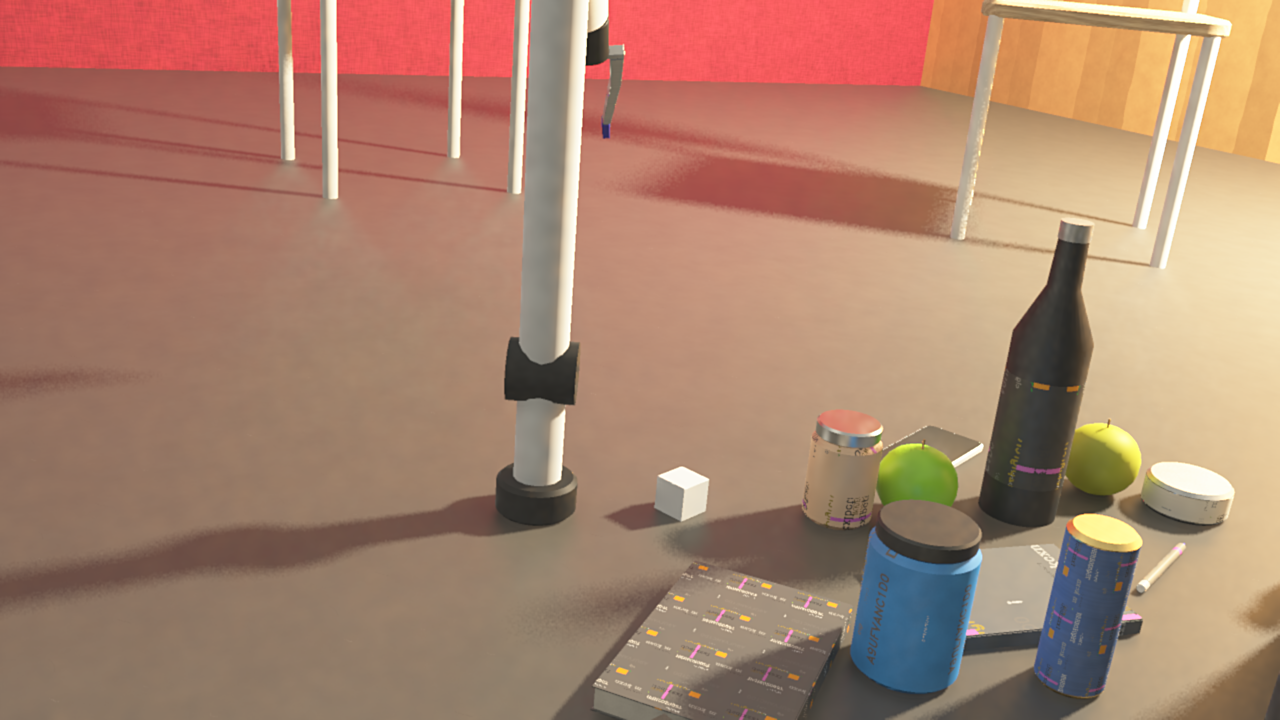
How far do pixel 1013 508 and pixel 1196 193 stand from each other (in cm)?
229.5

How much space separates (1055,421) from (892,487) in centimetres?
16.8

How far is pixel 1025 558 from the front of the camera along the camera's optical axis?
105.7 centimetres

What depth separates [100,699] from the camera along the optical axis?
79.1 centimetres

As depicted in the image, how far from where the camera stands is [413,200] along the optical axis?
2266 millimetres

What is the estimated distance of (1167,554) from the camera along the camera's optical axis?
43.38 inches

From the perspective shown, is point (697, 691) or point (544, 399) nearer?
point (697, 691)

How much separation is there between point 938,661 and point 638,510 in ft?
1.147

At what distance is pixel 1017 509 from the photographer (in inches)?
45.01

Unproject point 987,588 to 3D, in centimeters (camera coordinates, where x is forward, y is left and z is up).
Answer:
(100.0, -30.0, -19.7)

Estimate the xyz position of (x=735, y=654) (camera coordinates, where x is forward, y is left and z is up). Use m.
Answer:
(0.865, -0.071, -0.220)

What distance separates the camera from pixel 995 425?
1.152 meters

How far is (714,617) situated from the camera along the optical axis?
0.911 m

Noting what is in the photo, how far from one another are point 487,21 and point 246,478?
3.314m

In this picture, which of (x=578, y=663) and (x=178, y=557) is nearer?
(x=578, y=663)

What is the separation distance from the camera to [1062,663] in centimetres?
87.4

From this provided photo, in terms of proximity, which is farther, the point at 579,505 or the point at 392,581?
the point at 579,505

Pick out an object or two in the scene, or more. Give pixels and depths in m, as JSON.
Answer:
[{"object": "jar", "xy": [916, 596], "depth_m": 0.837}]
